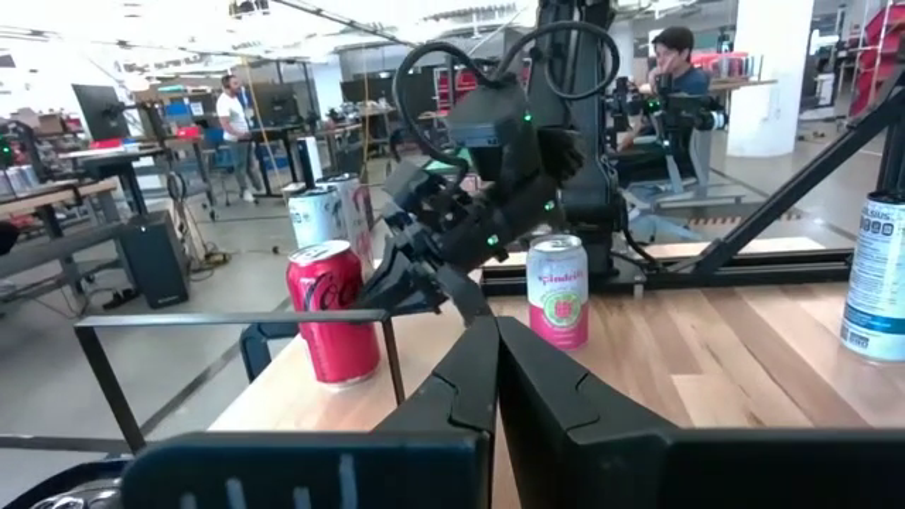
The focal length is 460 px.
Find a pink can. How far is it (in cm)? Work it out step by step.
Position in the image: (557, 256)
Opposite edges: (528, 292), (587, 292)
Apparent size = 587 - 528 = 59 px
Actual size ~ 6.3 cm
Distance = focal length * actual size / apparent size = 460 * 6.3 / 59 = 49.1 cm
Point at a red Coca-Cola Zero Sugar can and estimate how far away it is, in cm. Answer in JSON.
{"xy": [325, 282], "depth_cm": 38.7}
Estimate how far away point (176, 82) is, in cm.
458.8
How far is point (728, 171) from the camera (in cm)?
448.0
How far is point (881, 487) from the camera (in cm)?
3.6
